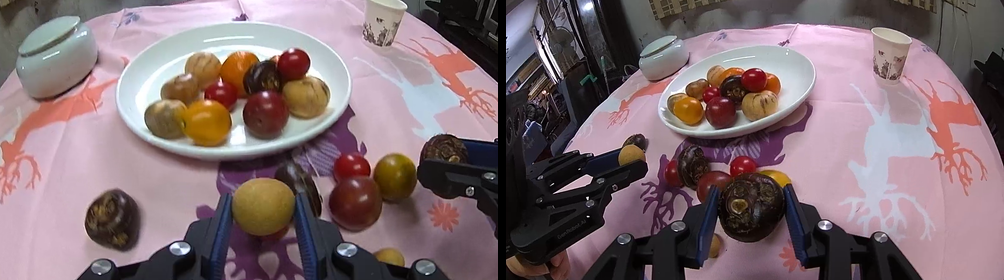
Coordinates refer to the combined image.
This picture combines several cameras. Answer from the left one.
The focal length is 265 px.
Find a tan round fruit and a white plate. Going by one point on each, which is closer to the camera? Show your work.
Tan round fruit: pixel (264, 206), depth ≈ 10.9 cm
White plate: pixel (158, 62), depth ≈ 31.2 cm
Depths: 10.9 < 31.2
Closer: tan round fruit
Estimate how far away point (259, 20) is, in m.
0.43
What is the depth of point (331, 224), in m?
0.10
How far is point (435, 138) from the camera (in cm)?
14.5
